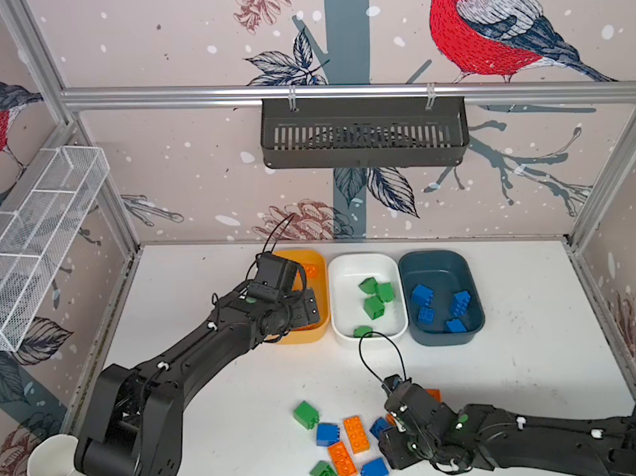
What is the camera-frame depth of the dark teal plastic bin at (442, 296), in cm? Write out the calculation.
Opposite edges: (404, 303), (479, 289)
Real span ≈ 17.0 cm
Apparent span = √((479 - 404)² + (303 - 289)²) = 76 px
Focal length ≈ 470 px
Distance from the camera = focal length × real span / apparent span = 470 × 17.0 / 76 = 105.1 cm
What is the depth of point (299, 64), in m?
0.94
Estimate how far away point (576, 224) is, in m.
1.23
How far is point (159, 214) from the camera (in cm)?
121.0
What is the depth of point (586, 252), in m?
1.26
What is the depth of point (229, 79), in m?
0.96
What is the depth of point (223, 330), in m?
0.60
